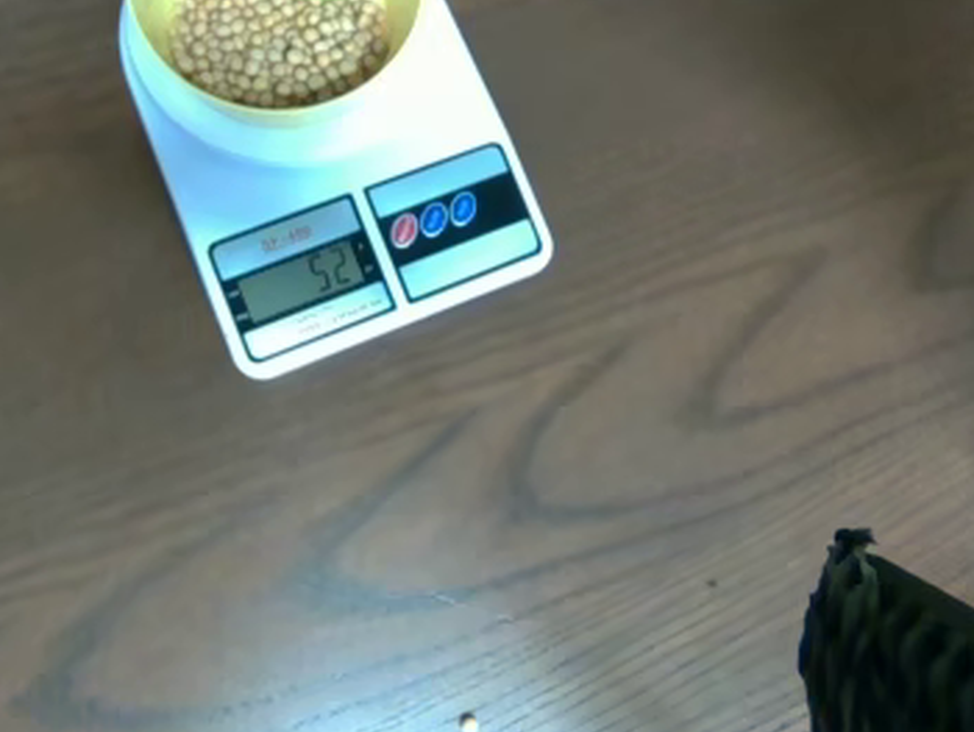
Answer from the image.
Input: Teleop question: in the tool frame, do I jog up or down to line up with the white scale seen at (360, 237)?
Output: down
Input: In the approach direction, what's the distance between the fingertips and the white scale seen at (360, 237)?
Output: ~11.6 inches
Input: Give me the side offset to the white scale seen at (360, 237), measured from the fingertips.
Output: left 0.6 inches
